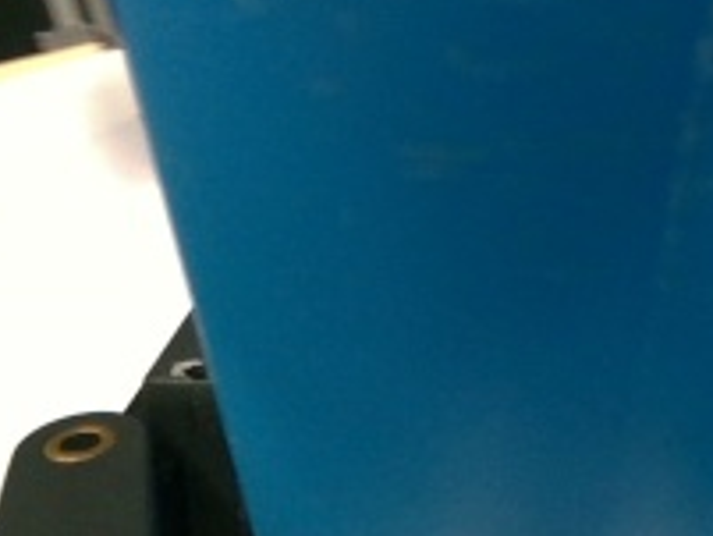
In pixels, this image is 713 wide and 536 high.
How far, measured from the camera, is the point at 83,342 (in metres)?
0.354

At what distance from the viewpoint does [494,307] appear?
4.4 cm

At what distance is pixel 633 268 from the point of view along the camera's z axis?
0.135ft

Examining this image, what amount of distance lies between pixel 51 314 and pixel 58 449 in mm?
316

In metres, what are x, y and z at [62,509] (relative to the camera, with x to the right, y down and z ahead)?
(-0.025, 0.020, 0.067)

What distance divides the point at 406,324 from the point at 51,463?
0.043 meters

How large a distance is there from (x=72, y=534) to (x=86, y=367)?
0.293 meters

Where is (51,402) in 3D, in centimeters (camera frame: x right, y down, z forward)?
(-12.4, 5.5, 32.7)

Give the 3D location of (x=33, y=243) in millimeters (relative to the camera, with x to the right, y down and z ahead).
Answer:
(-168, -13, 418)

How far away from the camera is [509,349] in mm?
46

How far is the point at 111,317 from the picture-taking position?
0.364 metres

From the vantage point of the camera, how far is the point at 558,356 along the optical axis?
1.79 inches

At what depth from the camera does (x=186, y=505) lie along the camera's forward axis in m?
0.082

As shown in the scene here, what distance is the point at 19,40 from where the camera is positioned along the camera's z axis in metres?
1.663

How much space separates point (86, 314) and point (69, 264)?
0.043 meters

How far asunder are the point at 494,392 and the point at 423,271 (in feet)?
0.033

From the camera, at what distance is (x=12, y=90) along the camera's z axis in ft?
1.899
